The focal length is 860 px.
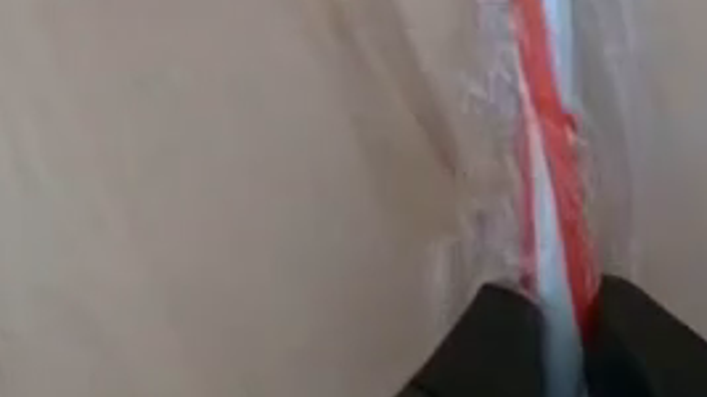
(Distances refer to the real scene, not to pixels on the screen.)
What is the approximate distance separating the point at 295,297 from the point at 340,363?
0.033 ft

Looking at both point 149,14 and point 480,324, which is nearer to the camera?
point 480,324

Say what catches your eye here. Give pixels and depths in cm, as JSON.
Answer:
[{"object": "red-and-white toothbrush", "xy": [538, 88], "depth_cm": 10.5}]

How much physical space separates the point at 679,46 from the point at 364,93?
0.041 metres

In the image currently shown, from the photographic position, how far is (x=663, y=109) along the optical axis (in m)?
0.105

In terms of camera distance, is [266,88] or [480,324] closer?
[480,324]

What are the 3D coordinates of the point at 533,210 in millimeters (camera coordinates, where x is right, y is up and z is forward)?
(23, -1, 106)

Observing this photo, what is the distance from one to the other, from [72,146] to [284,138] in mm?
28

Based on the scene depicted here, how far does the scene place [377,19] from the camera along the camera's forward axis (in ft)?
0.361

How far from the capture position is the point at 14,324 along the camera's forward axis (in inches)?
4.67

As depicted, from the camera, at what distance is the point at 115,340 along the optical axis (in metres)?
0.117

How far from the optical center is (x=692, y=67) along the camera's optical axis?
0.106 m

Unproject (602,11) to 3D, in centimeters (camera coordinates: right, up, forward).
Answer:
(3.2, 2.4, 10.6)

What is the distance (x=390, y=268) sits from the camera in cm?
11.0

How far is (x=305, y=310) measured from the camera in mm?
112

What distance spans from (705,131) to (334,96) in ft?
0.158

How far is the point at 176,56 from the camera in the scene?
0.381 ft
